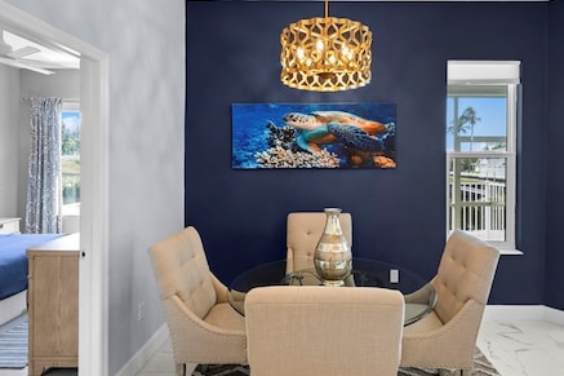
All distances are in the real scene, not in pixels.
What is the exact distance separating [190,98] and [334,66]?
1.95 m

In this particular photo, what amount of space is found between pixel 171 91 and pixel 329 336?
101 inches

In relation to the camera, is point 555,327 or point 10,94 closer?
point 555,327

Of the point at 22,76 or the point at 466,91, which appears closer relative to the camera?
the point at 466,91

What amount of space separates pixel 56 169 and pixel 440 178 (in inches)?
202

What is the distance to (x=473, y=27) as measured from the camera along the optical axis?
3390 mm

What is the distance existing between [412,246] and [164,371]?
217 cm

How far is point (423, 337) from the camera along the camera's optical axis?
6.74 feet

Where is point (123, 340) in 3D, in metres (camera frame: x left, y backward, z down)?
(0.97, -2.70, 0.94)

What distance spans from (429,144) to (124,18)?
8.33 ft

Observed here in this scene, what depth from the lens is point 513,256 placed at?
11.5ft

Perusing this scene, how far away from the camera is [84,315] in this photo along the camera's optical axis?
2399 millimetres

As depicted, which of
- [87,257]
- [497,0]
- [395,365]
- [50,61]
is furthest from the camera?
[50,61]

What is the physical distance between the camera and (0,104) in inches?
226

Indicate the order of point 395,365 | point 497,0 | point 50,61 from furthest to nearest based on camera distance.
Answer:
point 50,61 > point 497,0 > point 395,365

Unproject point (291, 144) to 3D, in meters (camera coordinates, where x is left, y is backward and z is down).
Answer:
(-0.09, -3.55, -0.39)

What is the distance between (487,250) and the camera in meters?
2.03

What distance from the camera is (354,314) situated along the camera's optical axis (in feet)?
4.57

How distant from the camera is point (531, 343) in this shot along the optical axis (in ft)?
10.0

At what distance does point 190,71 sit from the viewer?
12.0ft

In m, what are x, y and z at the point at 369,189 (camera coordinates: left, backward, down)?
(-0.79, -3.56, 0.01)

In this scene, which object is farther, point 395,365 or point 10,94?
point 10,94

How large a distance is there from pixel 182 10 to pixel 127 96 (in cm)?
134
